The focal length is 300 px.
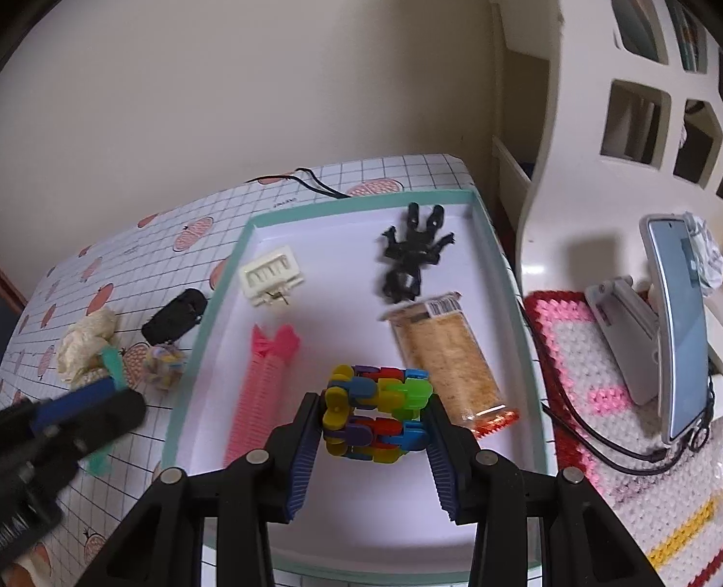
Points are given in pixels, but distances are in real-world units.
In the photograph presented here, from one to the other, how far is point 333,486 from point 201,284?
0.250 meters

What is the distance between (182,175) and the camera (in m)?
0.486

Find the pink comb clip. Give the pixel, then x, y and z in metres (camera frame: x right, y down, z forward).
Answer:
(261, 398), at (-0.062, 0.064, 0.170)

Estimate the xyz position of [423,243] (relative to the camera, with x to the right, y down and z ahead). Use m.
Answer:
(0.048, -0.039, 0.229)

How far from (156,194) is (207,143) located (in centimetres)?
18.6

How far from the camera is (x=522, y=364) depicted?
156mm

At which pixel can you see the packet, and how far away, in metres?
[448,354], 0.164 metres

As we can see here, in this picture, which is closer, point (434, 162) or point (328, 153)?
point (434, 162)

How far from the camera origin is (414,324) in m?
0.181

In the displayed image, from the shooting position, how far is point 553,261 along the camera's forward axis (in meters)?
0.222

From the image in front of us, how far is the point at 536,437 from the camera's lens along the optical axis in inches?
4.94

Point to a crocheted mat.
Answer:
(620, 408)

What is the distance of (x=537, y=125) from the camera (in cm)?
36.3

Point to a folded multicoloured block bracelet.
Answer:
(375, 415)

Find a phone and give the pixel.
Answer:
(681, 320)

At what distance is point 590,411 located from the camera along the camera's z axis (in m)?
0.151

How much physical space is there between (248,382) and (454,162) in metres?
0.366

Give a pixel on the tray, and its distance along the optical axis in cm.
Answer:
(358, 204), 28.3 cm

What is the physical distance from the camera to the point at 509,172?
1.215ft

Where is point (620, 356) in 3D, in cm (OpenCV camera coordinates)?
(20.9, 4.4, 16.8)

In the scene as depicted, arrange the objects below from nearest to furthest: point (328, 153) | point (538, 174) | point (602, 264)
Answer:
point (538, 174)
point (602, 264)
point (328, 153)

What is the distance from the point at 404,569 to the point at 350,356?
144mm

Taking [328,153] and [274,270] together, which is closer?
[274,270]
